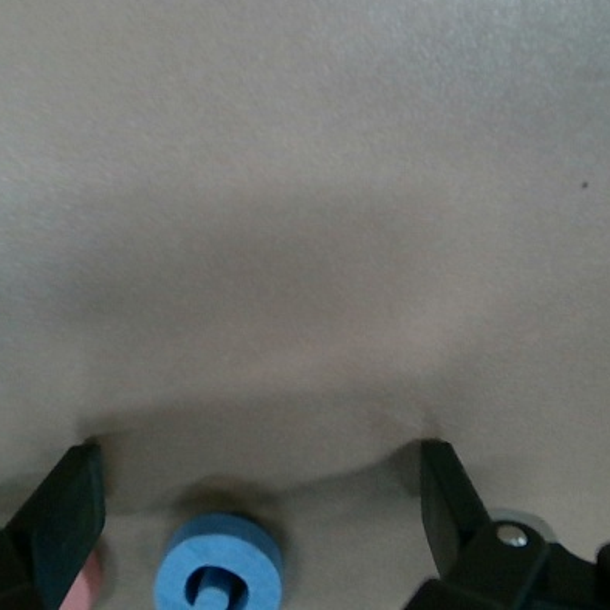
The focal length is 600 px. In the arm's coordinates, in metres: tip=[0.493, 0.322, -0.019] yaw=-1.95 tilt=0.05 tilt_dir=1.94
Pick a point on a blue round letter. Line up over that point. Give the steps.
Blue round letter: at (217, 567)
Going straight down, the gripper lands at: (261, 458)
Gap right in the image ≈ -0.010 m
Gap up in the image ≈ -0.019 m
Image right, in the arm's axes = (cos(yaw), sin(yaw)) = (cos(-1.95), sin(-1.95)) = (-0.370, -0.929)
Image up, in the arm's axes = (-sin(yaw), cos(yaw)) = (0.929, -0.370)
Move = gap right × image right + gap up × image up = -0.010 × (-0.370, -0.929) + (-0.019) × (0.929, -0.370) = (-0.014, 0.016) m
Goal = tip + move = (0.493, 0.322) + (-0.014, 0.016) = (0.479, 0.338) m
Length of the move = √((-0.014)² + 0.016²) = 0.021 m
Lined up before the move (within 0.02 m)? 0.021 ≥ 0.02, so no
